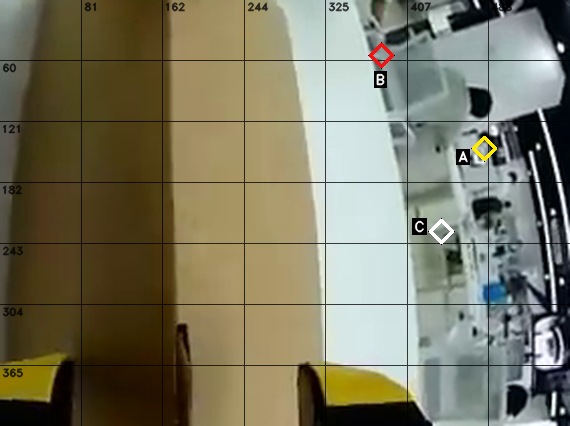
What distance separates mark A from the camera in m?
5.56 m
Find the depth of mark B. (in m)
2.68 m
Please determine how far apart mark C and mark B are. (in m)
2.44 m
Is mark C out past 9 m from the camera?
nope
